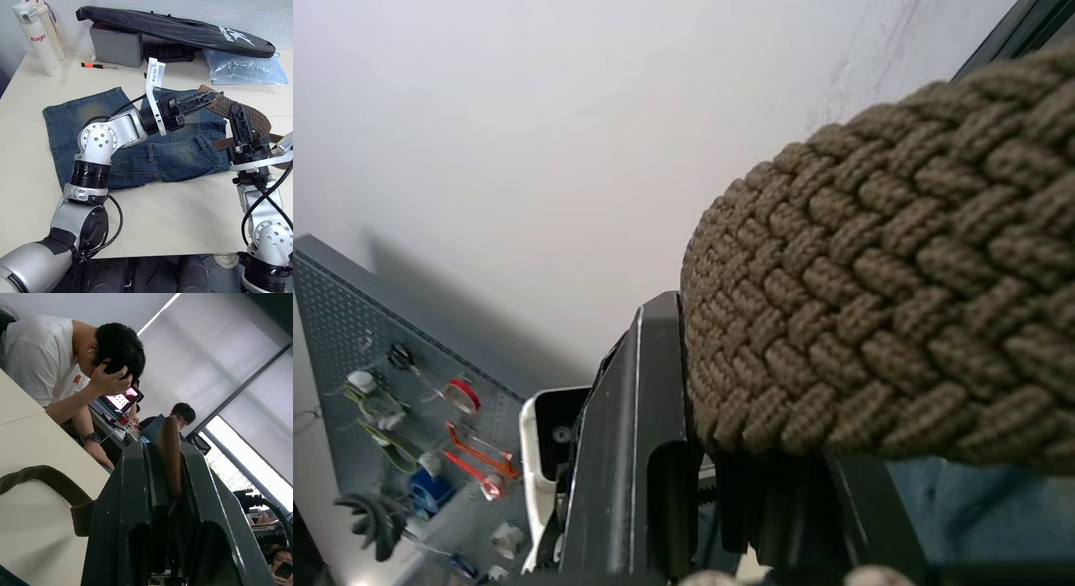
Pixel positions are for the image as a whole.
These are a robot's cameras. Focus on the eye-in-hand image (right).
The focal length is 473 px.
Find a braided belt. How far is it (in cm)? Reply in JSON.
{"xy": [880, 331], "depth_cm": 5.3}
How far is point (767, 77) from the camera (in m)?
0.623
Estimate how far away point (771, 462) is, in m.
0.064
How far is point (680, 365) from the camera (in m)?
0.069
